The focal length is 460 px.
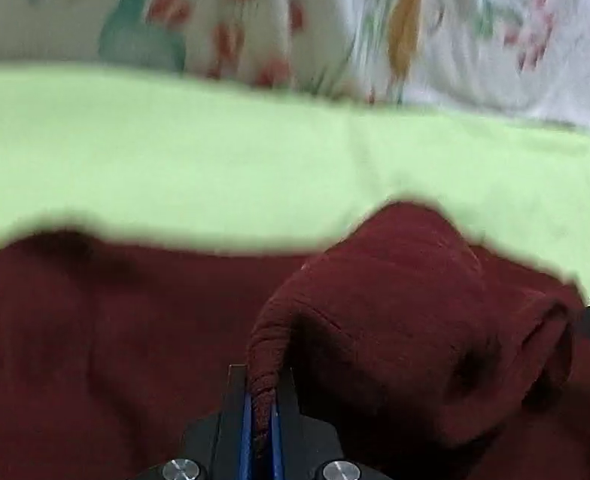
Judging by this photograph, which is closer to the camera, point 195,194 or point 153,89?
point 195,194

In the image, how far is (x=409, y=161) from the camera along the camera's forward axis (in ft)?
1.351

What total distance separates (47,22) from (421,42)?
1.129 feet

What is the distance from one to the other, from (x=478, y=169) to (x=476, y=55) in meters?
0.144

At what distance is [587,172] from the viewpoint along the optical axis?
554 mm

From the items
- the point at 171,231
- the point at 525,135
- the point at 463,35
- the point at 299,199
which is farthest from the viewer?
the point at 525,135

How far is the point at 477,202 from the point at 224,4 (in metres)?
0.271

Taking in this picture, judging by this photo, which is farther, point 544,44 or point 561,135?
point 561,135

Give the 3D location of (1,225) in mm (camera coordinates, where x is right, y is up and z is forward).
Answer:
(-164, 10, 226)

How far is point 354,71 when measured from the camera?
1.339 ft

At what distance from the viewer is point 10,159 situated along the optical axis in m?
0.257

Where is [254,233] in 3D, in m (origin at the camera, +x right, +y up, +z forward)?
(-0.025, 0.004, 0.291)

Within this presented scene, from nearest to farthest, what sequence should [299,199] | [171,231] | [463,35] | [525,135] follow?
1. [171,231]
2. [299,199]
3. [463,35]
4. [525,135]

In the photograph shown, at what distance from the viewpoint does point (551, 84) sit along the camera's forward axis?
0.568 m

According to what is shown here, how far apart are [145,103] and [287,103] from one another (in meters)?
0.132

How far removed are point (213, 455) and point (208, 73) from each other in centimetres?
34.1

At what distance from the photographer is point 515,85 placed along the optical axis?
53.9 centimetres

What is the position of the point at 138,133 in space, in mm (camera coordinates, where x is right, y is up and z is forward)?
(-110, 76, 313)

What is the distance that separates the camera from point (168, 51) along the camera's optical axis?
34.1 cm

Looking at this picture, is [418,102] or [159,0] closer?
[159,0]

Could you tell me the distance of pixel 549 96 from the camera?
1.913ft

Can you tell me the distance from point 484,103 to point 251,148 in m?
0.339

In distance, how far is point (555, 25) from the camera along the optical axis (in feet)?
1.663
